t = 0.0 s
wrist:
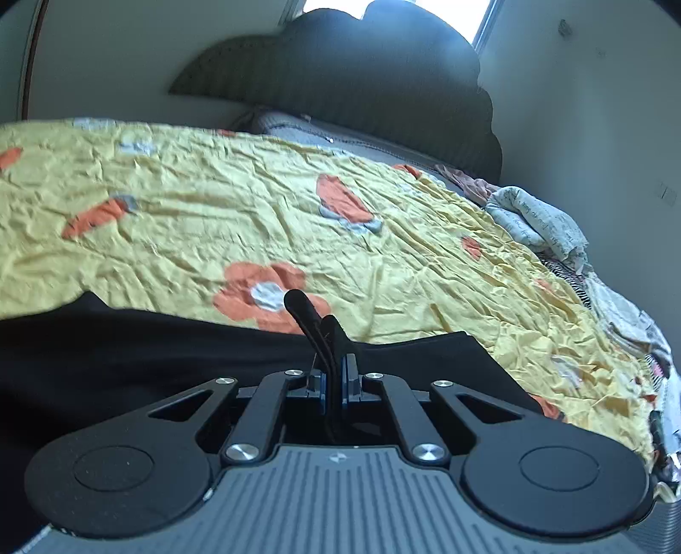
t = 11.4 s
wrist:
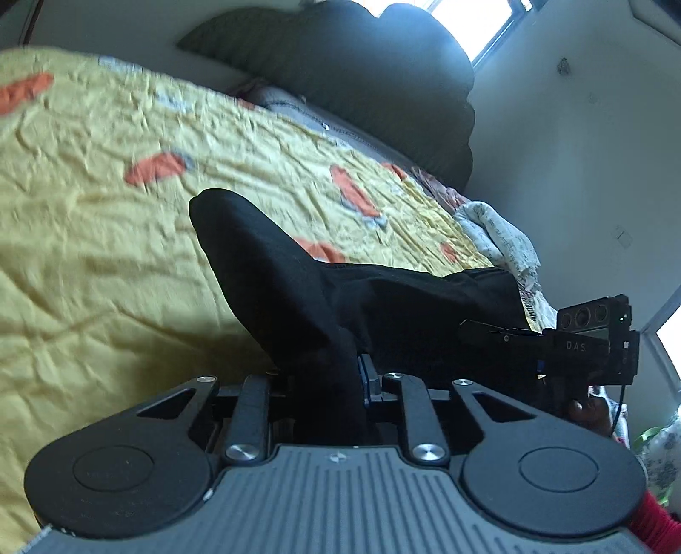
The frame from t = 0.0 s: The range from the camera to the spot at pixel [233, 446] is 2.4 inches.
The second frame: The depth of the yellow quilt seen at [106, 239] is 7.2 inches.
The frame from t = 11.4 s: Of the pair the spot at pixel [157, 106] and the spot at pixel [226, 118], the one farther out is the spot at pixel [226, 118].
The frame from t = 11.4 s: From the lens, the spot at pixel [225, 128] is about 17.2 inches away.
